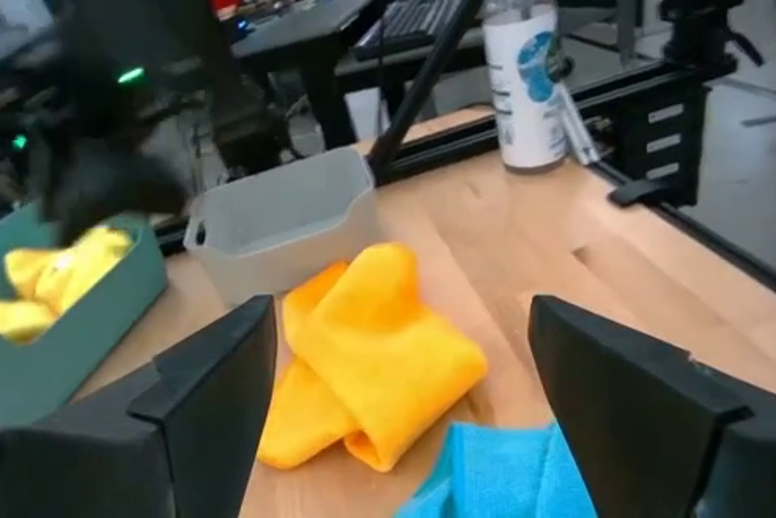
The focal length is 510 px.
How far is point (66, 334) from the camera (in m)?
0.46
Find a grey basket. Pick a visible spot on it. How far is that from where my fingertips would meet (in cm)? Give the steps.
Where the fingertips would meet: pixel (407, 328), depth ≈ 11.0 cm
Grey basket: pixel (287, 221), depth ≈ 62.3 cm
Ahead = object depth − fingertip depth = 62.3 − 11.0 = 51.3 cm
Right of the fingertips ≈ -9.9 cm
Down from the fingertips ≈ -4.1 cm
Straight-line distance = √(ahead² + right² + down²) = √(51.3² + (-9.9)² + (-4.1)²) = 52.4 cm
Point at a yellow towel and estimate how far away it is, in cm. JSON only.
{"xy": [384, 366], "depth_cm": 34.0}
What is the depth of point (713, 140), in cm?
209.3
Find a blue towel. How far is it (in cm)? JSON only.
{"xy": [504, 473], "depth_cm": 27.5}
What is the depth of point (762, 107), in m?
2.20
